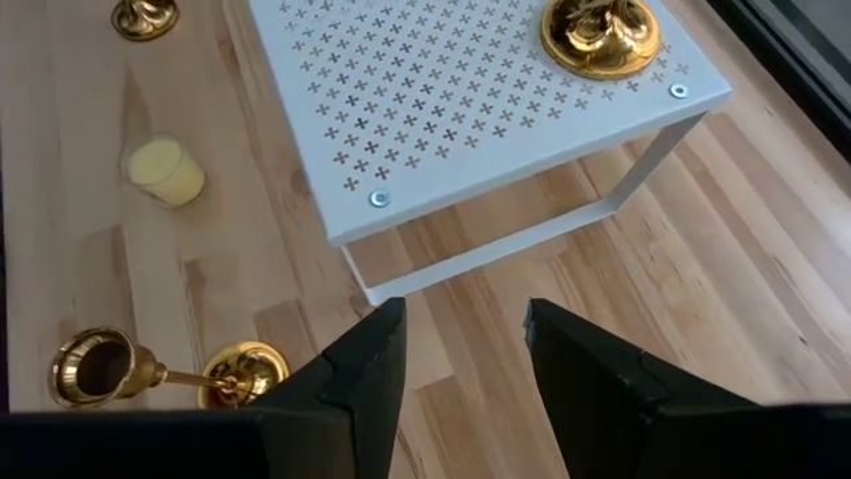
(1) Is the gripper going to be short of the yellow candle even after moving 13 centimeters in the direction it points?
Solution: yep
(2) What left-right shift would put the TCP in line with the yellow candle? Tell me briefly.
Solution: 22.7 centimeters to the left, more or less.
